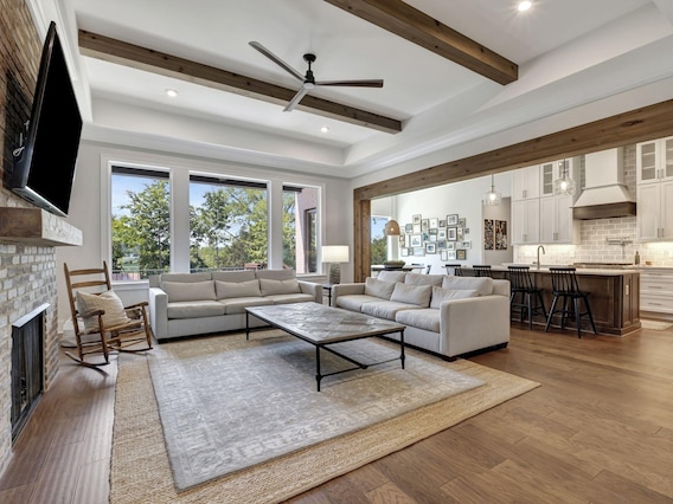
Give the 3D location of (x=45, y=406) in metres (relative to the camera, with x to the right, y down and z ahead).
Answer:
(-2.14, 1.14, 2.71)

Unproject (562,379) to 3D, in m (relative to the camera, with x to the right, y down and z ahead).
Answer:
(1.99, 1.12, 3.06)

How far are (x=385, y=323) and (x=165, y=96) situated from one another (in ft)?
13.0

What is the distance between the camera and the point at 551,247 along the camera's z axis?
7529 mm

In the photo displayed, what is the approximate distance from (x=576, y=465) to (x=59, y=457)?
111 inches

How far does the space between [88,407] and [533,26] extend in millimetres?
4762

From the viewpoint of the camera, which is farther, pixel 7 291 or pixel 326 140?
pixel 326 140

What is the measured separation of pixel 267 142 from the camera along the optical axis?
5914mm

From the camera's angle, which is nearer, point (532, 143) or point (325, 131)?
point (532, 143)

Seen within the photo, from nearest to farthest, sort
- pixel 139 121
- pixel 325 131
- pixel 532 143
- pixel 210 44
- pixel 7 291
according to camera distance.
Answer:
pixel 7 291, pixel 210 44, pixel 532 143, pixel 139 121, pixel 325 131

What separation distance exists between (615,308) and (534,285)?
3.57ft

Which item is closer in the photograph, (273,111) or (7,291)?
(7,291)

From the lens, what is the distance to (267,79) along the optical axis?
418 cm

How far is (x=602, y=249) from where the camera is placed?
6.82m

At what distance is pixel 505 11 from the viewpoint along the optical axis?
2.88m

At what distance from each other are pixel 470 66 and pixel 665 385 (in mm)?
3321

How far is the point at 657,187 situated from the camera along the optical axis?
5925 millimetres

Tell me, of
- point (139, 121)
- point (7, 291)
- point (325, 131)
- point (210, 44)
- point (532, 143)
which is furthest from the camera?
point (325, 131)

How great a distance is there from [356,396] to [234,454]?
3.34 feet

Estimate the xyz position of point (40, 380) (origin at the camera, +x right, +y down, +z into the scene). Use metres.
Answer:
(-2.34, 1.02, 2.92)

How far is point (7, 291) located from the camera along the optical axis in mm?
2108

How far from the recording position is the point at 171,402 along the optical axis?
267 centimetres

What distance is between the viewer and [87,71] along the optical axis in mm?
3966
